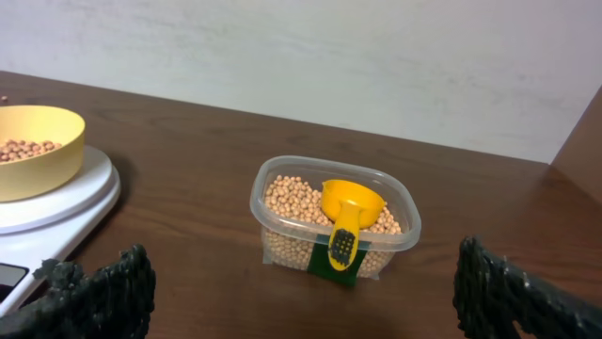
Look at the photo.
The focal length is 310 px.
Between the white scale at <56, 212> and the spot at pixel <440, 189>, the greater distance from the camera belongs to the spot at pixel <440, 189>.
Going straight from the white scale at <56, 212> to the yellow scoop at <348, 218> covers 10 inches.
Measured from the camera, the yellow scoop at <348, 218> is 11 inches away.
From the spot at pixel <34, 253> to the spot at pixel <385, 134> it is 23 inches.
